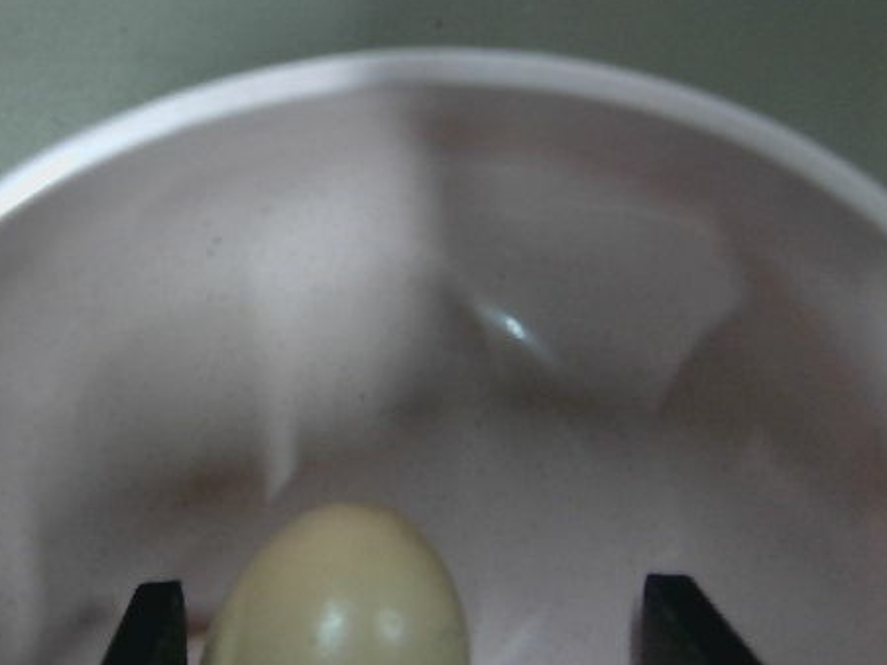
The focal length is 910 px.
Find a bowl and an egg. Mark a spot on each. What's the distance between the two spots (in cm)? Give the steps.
Bowl: pixel (392, 69), depth ≈ 13.3 cm
Egg: pixel (327, 630), depth ≈ 12.8 cm
Difference across the image ≈ 8.1 cm
Depth difference = 13.3 − 12.8 = 0.5 cm
Straight-line distance = √(difference across the image² + depth difference²) = √(8.1² + 0.5²) = 8.1 cm
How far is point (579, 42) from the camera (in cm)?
15.3
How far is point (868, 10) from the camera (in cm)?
15.3
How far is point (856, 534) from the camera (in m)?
0.16
